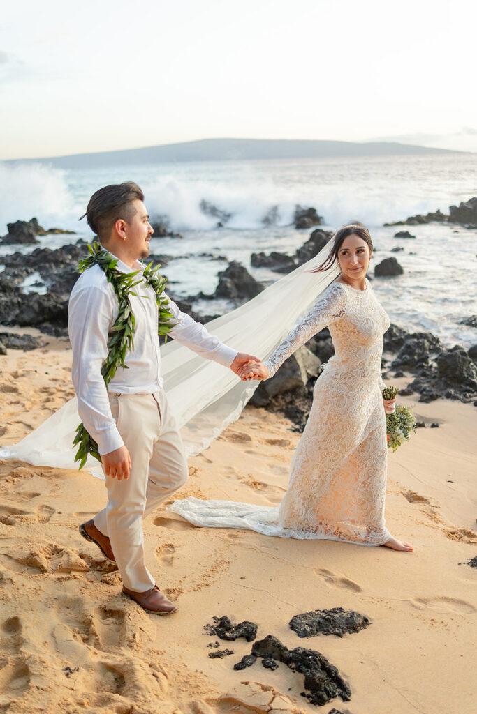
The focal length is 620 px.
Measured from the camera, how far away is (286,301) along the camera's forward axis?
5340mm

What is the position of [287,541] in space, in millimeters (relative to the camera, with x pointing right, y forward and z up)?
(336, 4238, -1270)

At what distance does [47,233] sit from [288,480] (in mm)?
27710

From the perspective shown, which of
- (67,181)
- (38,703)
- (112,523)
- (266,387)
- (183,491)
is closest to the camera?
(38,703)

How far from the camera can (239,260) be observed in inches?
869

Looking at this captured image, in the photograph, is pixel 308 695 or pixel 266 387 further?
pixel 266 387

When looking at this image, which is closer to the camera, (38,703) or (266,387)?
(38,703)

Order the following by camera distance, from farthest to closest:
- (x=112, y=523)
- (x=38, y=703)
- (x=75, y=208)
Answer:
(x=75, y=208), (x=112, y=523), (x=38, y=703)

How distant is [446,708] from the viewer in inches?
106

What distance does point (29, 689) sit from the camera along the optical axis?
2.50 meters

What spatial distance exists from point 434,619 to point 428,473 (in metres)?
2.61

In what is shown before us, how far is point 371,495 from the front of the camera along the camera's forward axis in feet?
14.0

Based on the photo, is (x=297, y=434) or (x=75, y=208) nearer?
(x=297, y=434)

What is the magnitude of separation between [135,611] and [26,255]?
19335 millimetres

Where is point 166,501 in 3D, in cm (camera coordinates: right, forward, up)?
(-56, 479, -113)

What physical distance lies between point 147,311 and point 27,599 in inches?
65.2

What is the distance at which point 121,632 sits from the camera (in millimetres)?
3068

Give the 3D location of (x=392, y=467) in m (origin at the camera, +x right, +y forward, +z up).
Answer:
(1.49, 5.96, -1.07)

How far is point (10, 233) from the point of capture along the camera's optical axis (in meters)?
26.3

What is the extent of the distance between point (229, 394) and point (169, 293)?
406 inches

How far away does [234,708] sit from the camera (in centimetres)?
259

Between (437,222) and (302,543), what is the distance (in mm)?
30611

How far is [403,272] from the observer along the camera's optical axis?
18.1 m
